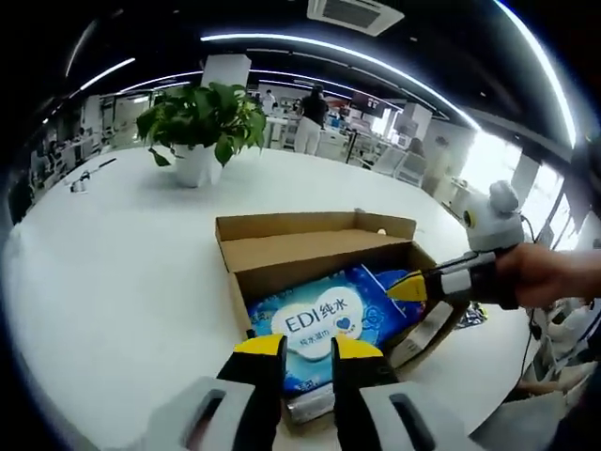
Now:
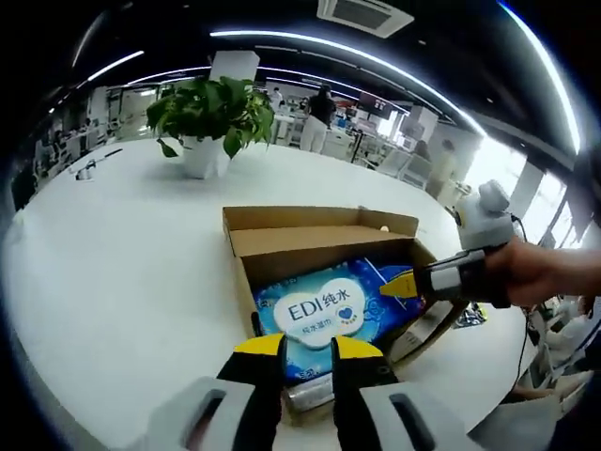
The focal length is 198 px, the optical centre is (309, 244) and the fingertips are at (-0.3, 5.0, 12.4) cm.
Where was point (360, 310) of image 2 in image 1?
[358, 319]
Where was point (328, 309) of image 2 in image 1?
[325, 320]
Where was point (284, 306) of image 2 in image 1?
[281, 318]
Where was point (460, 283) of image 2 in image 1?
[471, 286]
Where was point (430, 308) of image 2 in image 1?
[430, 313]
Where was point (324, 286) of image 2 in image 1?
[321, 296]
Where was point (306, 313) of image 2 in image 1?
[303, 324]
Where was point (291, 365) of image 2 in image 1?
[290, 378]
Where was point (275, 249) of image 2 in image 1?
[269, 261]
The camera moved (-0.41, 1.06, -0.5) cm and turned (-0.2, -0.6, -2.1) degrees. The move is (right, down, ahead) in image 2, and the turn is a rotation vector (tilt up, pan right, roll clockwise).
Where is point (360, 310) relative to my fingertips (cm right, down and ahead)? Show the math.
Match in image 1: (358, 319)
Lens distortion: too large to triangulate
Estimated depth ≈ 21.7 cm
Right of the camera ≈ 5.9 cm
Down from the camera ≈ 7.7 cm
From the fingertips = (right, down, depth) - fingertips = (5.9, 7.7, 21.7) - (-0.3, 5.0, 12.4) = (6.2, 2.7, 9.3) cm
Between the fingers? no
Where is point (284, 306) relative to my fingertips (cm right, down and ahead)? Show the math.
Match in image 1: (281, 318)
Lens distortion: too large to triangulate
Estimated depth ≈ 21.1 cm
Right of the camera ≈ -2.8 cm
Down from the camera ≈ 6.9 cm
From the fingertips = (right, down, depth) - fingertips = (-2.8, 6.9, 21.1) - (-0.3, 5.0, 12.4) = (-2.5, 1.9, 8.7) cm
Between the fingers? no
